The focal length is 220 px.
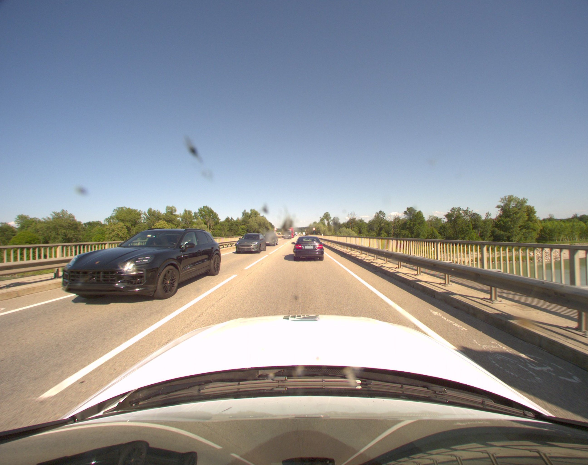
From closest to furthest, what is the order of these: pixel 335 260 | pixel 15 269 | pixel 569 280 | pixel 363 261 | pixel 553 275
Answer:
pixel 569 280
pixel 553 275
pixel 15 269
pixel 363 261
pixel 335 260

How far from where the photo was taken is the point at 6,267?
210 inches

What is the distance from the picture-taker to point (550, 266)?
4217mm

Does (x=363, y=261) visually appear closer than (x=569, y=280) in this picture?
No

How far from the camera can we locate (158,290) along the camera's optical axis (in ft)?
16.4

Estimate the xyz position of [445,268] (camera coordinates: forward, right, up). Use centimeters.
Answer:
(521, 349, -87)

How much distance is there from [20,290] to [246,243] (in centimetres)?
1178

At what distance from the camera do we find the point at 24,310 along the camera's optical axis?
4515mm

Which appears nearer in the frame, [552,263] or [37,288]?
[552,263]

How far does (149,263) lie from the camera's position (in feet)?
16.1

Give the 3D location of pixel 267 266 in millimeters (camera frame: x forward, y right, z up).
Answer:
(10446, -1439, -1666)

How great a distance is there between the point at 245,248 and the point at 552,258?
50.4ft

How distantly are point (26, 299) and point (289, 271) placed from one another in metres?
7.16

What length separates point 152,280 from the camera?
487 cm

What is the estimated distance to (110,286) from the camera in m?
4.47

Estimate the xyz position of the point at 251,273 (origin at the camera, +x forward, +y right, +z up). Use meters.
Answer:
(8.54, -1.82, -1.64)

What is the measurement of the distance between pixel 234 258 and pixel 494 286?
41.8ft

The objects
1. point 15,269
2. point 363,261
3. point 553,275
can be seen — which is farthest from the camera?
point 363,261

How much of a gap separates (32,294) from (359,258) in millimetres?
12103

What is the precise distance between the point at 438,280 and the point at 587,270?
107 inches

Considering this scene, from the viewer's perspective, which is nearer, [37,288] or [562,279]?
[562,279]

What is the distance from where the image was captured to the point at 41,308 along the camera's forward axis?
4.57m

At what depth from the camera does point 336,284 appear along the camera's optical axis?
6.66 meters
